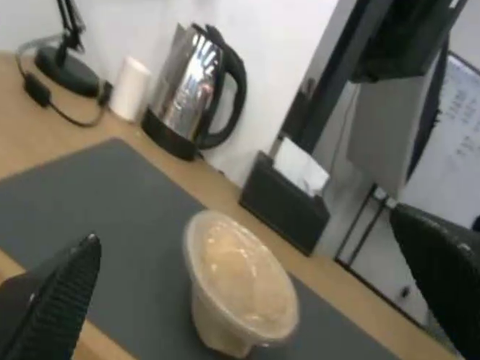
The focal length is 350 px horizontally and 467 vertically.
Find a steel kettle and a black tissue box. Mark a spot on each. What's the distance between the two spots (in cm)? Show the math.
Steel kettle: pixel (183, 105), depth: about 78.5 cm
Black tissue box: pixel (299, 216), depth: about 80.9 cm
Gap in the image plane: about 32.2 cm
Depth gap = 80.9 - 78.5 = 2.4 cm
Total distance = sqrt(gap in the image plane^2 + depth gap^2) = sqrt(32.2^2 + 2.4^2) = 32.3 cm
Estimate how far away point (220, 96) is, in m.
0.836
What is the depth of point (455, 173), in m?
2.467
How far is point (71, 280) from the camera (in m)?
0.099
